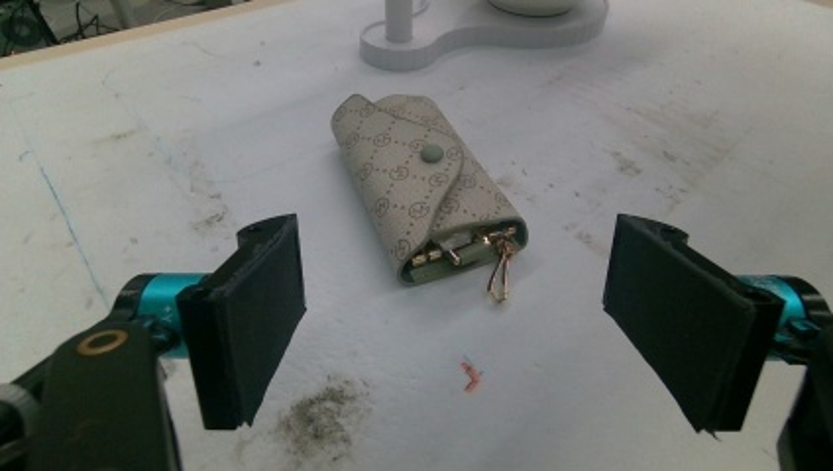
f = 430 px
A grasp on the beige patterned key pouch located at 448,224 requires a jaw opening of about 5.7 centimetres.
